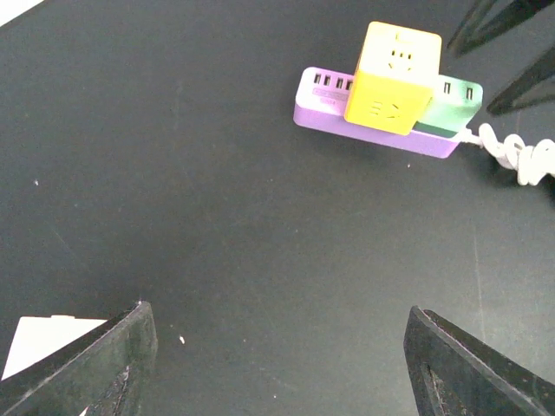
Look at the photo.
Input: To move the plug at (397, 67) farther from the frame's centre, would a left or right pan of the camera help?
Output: left
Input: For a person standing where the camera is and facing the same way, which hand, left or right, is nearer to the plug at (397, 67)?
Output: right
